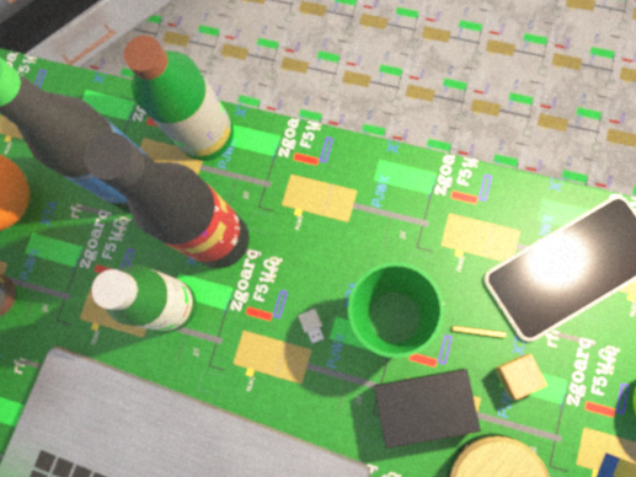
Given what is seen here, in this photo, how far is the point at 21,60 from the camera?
0.642 m

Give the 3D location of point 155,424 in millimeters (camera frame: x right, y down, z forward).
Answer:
(-151, 174, 525)

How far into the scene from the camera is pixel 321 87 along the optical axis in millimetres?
1629

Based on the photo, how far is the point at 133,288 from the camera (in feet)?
1.458

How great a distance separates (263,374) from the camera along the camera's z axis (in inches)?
21.06

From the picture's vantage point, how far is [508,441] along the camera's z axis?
1.523 feet

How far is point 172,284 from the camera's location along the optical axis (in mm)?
506

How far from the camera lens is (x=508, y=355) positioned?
20.13 inches

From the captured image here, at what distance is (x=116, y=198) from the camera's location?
0.534 meters

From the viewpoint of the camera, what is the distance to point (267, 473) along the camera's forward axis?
0.503 metres

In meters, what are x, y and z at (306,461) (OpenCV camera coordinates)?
(-0.010, 0.202, 0.501)

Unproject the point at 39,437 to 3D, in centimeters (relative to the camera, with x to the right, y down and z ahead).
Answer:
(-26.1, 18.8, 53.6)
